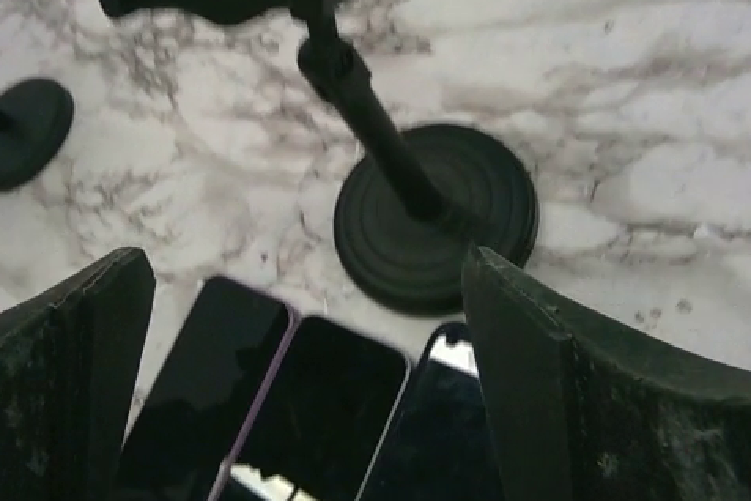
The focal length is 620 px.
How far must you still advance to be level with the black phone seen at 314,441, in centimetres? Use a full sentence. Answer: The remaining forward travel before the fingers are even with the black phone seen at 314,441 is 1.7 cm.
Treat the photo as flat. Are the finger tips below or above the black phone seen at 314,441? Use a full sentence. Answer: In the photo, the finger tips are above the black phone seen at 314,441.
